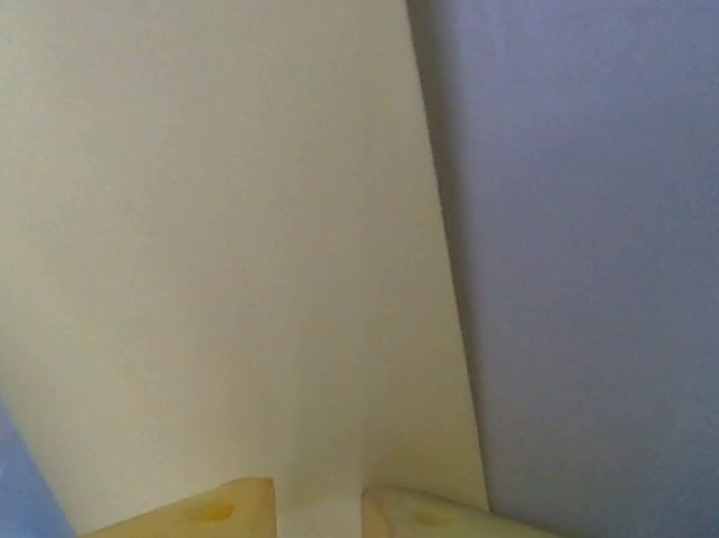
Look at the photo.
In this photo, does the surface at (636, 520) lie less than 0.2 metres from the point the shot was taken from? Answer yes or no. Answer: yes
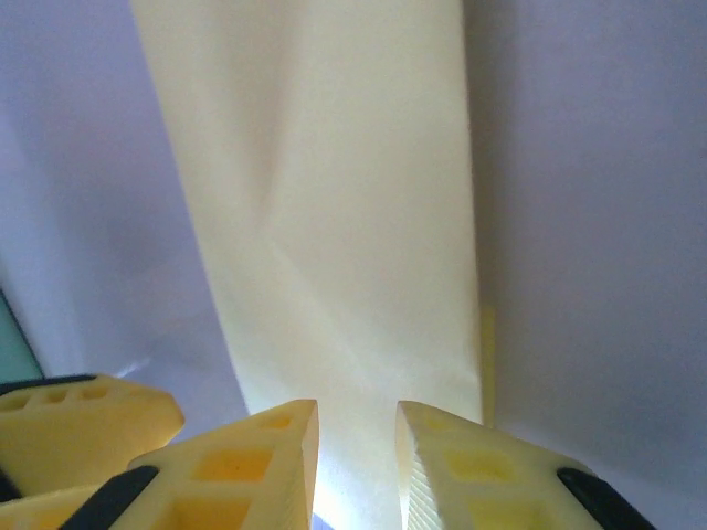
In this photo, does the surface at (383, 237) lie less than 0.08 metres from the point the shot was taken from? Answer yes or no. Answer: no
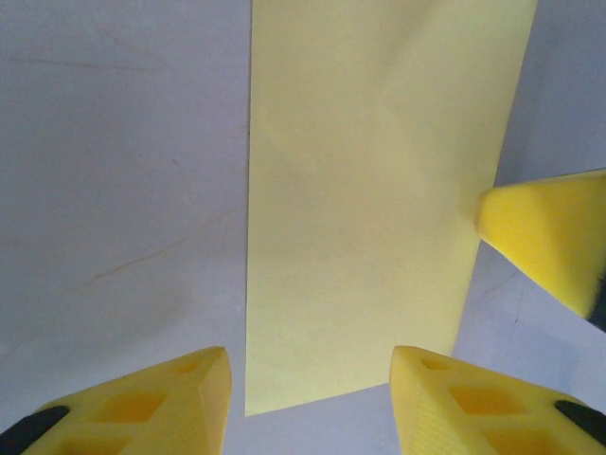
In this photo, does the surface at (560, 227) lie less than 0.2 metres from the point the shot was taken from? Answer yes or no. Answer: yes
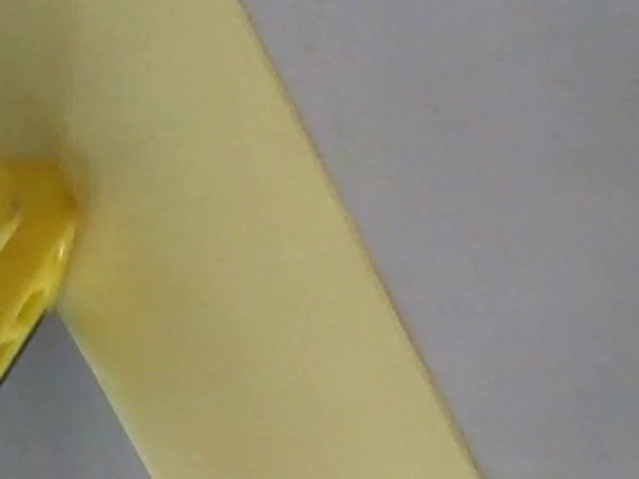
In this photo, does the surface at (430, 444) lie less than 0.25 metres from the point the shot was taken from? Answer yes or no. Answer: yes
